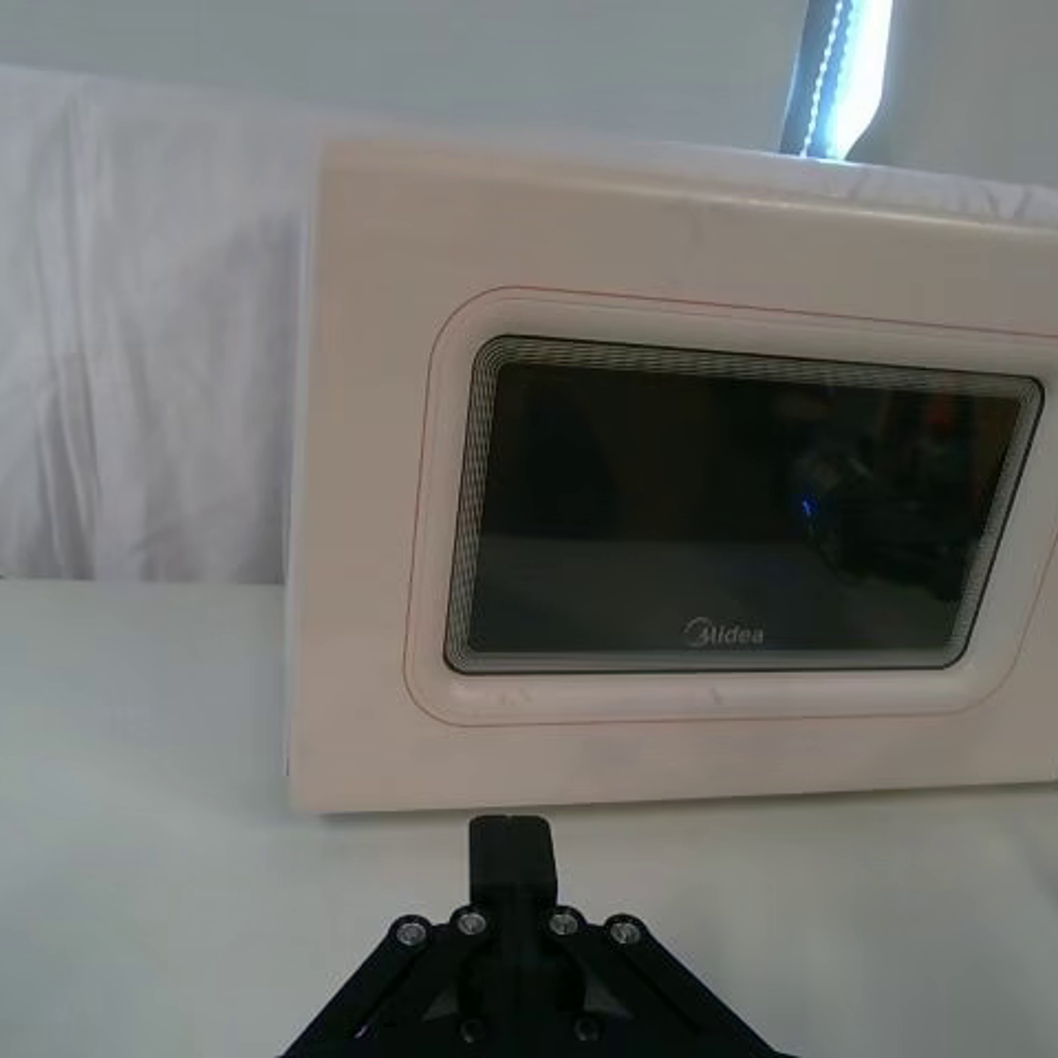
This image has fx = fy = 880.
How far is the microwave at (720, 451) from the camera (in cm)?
34.2
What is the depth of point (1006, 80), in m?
0.83
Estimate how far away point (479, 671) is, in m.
0.33
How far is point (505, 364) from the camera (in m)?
0.29
